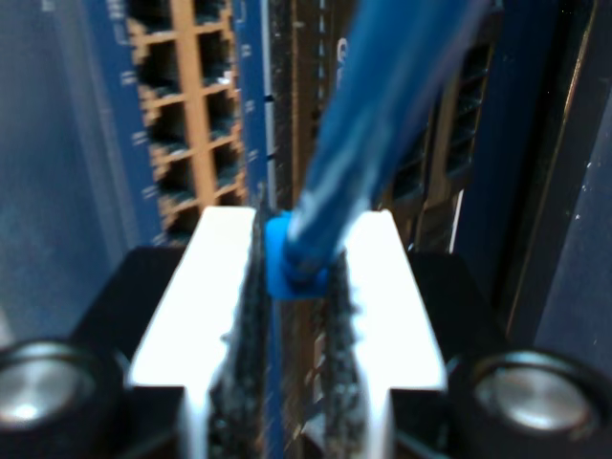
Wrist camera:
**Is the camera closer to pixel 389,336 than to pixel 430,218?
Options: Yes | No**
Yes

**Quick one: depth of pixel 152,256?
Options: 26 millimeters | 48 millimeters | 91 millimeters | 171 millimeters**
91 millimeters

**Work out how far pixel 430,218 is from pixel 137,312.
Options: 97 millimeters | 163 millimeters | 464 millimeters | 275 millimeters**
163 millimeters

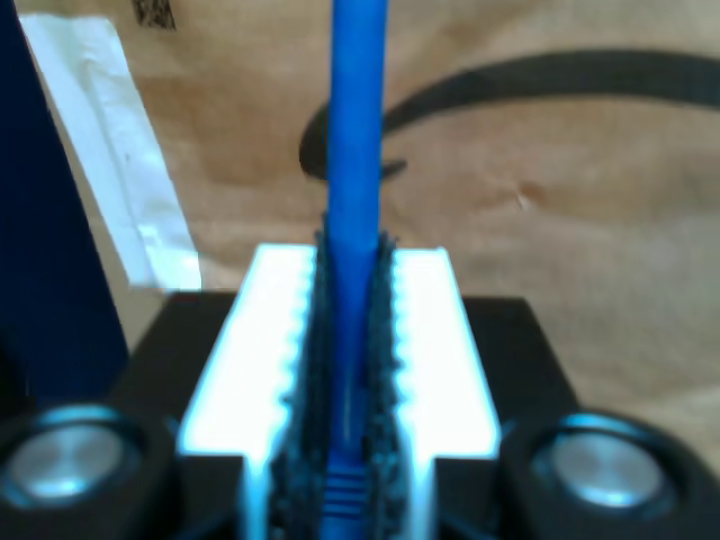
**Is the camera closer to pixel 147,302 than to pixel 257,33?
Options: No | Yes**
No

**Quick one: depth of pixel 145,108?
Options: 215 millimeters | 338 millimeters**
338 millimeters

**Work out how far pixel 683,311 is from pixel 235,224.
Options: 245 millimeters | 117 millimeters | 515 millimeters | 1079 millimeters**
245 millimeters

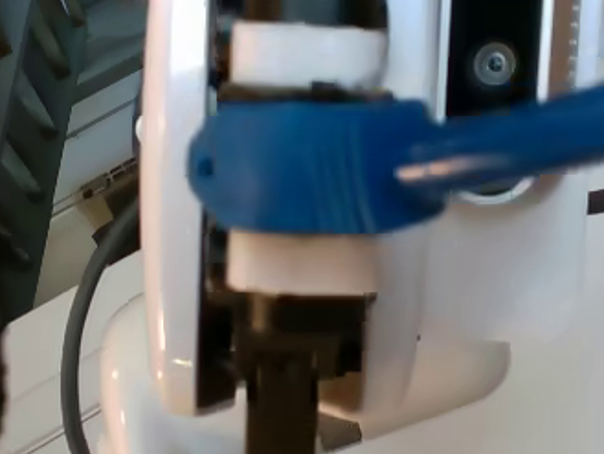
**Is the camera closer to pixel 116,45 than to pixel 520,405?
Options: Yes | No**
No

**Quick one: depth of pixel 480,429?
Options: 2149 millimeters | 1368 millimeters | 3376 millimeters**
1368 millimeters

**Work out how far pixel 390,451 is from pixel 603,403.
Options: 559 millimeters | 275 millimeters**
275 millimeters

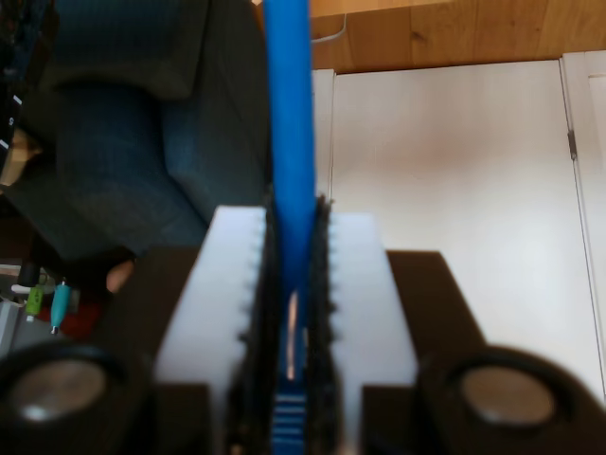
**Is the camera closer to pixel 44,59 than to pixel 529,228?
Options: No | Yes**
Yes

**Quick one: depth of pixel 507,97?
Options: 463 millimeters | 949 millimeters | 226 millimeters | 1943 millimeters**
1943 millimeters

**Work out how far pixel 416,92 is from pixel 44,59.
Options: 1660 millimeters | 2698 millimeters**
1660 millimeters

